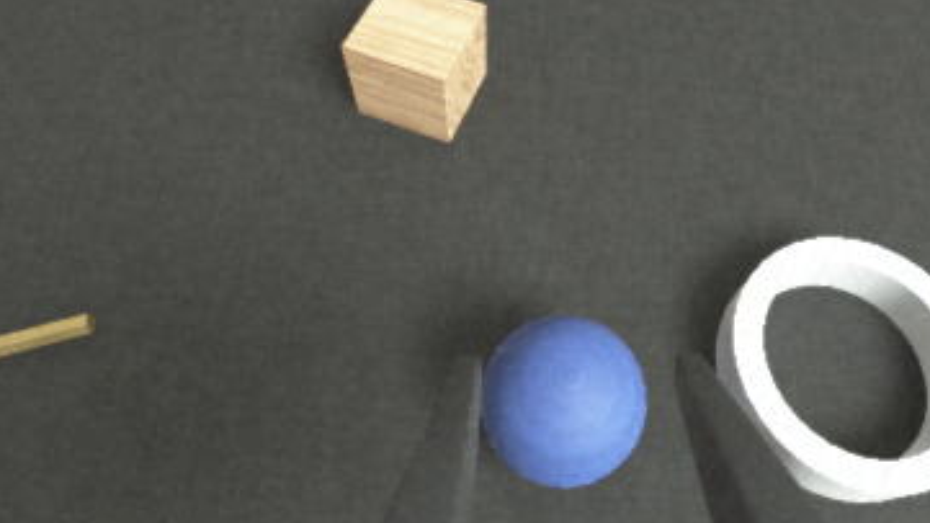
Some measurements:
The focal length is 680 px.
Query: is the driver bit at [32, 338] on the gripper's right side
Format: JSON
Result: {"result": false}
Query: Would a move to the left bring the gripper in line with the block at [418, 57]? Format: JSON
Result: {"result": true}
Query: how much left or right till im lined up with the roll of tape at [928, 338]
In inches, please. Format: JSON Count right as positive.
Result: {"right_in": 5.9}
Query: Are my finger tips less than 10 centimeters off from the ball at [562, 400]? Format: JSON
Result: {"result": true}
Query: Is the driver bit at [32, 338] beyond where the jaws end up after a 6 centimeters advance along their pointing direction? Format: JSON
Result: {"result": true}
